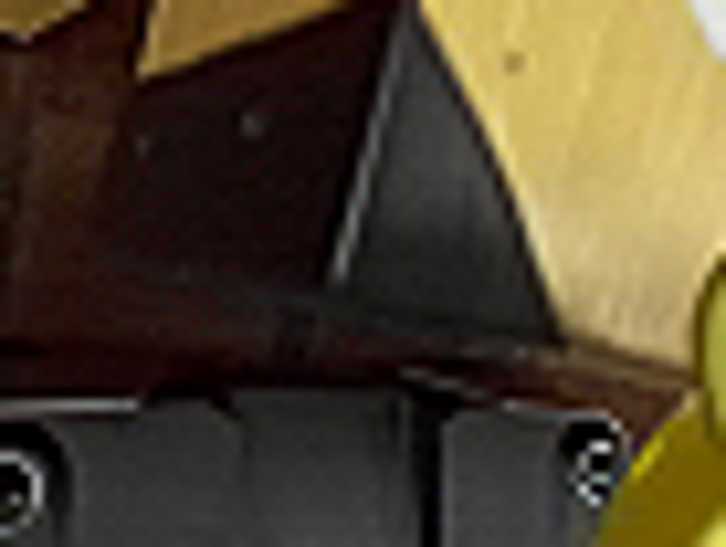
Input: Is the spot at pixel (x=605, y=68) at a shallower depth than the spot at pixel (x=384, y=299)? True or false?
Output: False
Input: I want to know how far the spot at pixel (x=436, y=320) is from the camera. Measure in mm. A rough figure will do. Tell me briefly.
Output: 209 mm from the camera.
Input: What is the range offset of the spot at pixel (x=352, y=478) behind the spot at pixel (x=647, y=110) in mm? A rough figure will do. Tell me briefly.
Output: 567 mm behind.
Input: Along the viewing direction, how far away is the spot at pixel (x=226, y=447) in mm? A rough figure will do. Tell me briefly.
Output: Around 724 mm.
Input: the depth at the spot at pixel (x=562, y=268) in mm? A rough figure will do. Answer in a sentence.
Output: I'd say 233 mm.
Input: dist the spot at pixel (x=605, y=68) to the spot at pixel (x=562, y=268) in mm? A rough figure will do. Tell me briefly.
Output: 51 mm
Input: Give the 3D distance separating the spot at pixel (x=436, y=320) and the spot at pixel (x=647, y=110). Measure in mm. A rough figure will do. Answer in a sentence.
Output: They're about 88 mm apart.
